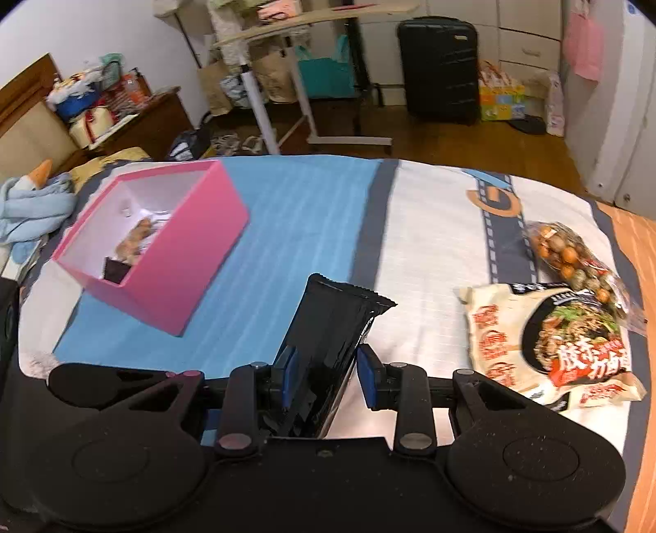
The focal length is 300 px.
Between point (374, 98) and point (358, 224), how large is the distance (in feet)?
4.814

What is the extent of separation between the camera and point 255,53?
1.129m

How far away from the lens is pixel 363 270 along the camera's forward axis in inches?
13.41

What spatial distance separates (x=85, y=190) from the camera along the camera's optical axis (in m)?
0.737

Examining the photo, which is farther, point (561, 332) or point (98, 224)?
point (98, 224)

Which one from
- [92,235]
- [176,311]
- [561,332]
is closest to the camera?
[561,332]

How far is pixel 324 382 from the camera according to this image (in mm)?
149

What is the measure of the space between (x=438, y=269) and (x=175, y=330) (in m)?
0.313

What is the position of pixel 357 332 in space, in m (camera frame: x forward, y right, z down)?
(0.151, 0.016, 0.024)

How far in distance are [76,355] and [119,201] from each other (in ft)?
0.968

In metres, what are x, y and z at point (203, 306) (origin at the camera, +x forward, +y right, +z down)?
(0.364, -0.152, 0.026)

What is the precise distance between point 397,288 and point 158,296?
0.859 feet

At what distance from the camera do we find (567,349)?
178 mm

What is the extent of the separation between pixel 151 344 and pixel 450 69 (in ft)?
4.734

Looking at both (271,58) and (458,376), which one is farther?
(271,58)

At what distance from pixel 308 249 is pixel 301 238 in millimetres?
24

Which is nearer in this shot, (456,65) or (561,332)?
(561,332)

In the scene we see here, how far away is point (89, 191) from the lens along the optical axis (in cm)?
72.2

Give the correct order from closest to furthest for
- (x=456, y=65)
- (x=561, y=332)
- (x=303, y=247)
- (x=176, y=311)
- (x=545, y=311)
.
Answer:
(x=561, y=332), (x=545, y=311), (x=176, y=311), (x=303, y=247), (x=456, y=65)

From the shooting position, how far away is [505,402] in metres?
0.071

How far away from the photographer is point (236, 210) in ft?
1.324

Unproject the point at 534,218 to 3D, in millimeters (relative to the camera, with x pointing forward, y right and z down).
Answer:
(332, 281, -90)

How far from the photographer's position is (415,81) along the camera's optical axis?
1.128m
